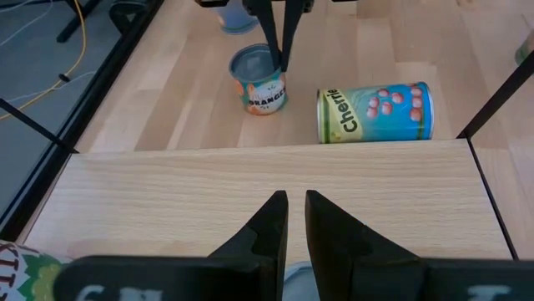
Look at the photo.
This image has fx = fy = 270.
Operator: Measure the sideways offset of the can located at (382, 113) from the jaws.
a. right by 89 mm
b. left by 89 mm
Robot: a
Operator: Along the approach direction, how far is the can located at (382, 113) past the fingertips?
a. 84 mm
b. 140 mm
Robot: b
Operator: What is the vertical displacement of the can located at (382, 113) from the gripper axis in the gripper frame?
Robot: Up by 7 mm
